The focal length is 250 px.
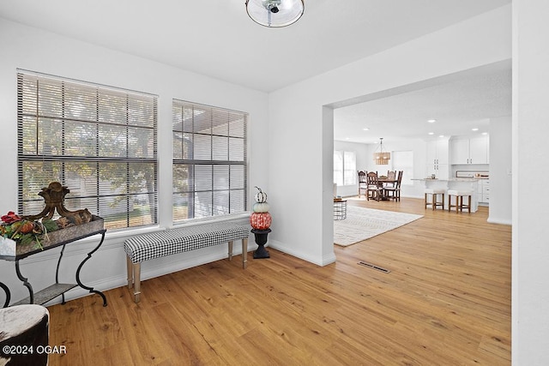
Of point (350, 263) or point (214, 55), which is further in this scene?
point (350, 263)

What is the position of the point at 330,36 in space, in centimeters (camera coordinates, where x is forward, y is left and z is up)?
(234, -53, 139)

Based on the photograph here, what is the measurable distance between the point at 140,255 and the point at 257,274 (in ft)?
4.39

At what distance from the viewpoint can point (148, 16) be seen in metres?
2.05

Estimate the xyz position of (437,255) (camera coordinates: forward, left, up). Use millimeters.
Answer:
(3678, -2445, -1078)

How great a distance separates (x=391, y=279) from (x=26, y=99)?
4158 mm

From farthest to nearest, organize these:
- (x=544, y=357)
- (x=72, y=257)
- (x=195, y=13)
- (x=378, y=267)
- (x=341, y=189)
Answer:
1. (x=341, y=189)
2. (x=378, y=267)
3. (x=72, y=257)
4. (x=195, y=13)
5. (x=544, y=357)

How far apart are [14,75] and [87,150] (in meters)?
0.80

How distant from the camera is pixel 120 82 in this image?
268 centimetres

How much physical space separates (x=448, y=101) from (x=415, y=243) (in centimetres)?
267

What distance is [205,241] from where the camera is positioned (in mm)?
2928

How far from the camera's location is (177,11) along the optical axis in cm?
199

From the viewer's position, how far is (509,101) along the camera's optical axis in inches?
175

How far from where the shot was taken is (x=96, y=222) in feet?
7.32

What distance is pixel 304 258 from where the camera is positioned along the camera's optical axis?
11.5 ft

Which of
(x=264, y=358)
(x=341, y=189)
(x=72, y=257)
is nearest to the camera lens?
(x=264, y=358)

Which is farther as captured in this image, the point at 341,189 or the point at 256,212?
the point at 341,189

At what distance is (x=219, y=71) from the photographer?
3178mm

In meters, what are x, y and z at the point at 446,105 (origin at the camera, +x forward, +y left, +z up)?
(4.83, -3.38, 1.52)

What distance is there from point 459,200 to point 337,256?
235 inches

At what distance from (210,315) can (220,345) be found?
0.40 metres

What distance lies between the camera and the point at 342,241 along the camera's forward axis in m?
4.38
